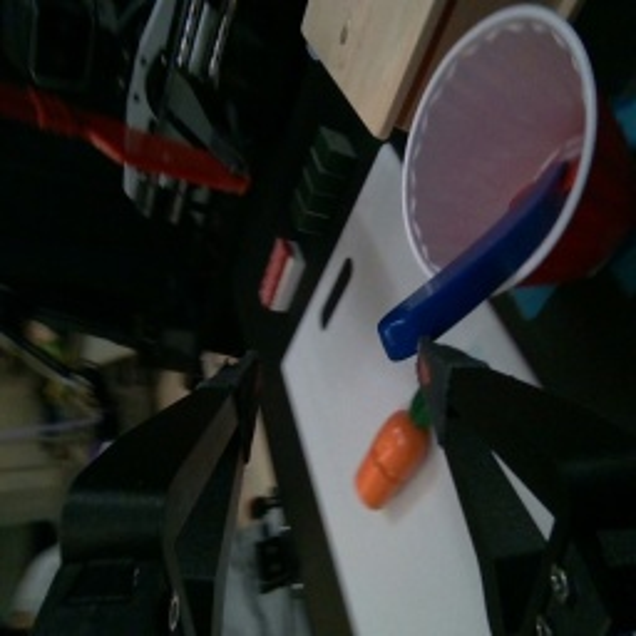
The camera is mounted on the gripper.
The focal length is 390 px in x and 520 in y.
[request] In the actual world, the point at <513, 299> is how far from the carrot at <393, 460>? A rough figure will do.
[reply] ~13 cm
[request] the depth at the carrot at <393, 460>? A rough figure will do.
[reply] ~32 cm
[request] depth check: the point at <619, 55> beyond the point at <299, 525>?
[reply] No
